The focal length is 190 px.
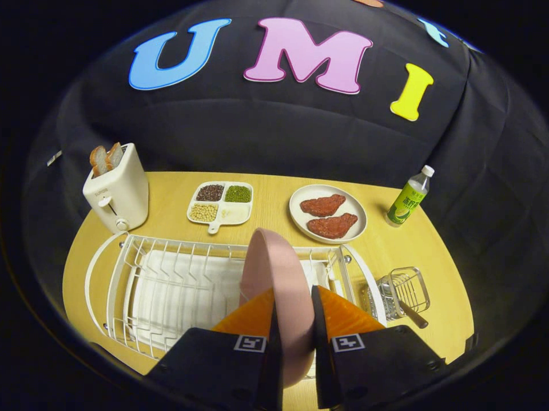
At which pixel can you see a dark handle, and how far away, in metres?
(412, 315), 0.161 metres

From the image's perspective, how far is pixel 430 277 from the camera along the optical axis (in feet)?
1.038

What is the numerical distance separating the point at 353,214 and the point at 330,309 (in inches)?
15.52

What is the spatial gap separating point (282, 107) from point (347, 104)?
0.668ft

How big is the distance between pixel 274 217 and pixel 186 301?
0.956ft

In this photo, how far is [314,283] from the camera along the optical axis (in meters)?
0.310

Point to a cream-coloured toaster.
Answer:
(117,194)

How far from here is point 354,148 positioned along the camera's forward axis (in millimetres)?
595

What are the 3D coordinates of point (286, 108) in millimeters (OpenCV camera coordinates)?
(24, -324, 474)

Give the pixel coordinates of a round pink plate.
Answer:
(274, 274)

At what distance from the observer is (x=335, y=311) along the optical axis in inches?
3.61

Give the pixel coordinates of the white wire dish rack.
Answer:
[168,286]

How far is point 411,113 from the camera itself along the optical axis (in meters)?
0.482

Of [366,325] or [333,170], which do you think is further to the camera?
[333,170]

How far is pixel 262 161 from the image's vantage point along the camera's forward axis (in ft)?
1.992

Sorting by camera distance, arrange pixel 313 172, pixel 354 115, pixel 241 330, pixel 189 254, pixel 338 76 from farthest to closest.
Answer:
1. pixel 313 172
2. pixel 354 115
3. pixel 338 76
4. pixel 189 254
5. pixel 241 330

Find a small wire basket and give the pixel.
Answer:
[406, 291]

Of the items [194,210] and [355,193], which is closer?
[194,210]

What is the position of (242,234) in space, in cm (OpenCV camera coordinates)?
(-7.0, 7.2, 39.8)

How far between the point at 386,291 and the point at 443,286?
254mm

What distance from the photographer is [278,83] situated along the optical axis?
0.412 meters

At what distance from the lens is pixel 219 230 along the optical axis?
0.401m

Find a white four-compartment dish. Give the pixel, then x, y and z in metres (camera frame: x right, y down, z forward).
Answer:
(221,202), at (-0.132, -0.008, 0.450)
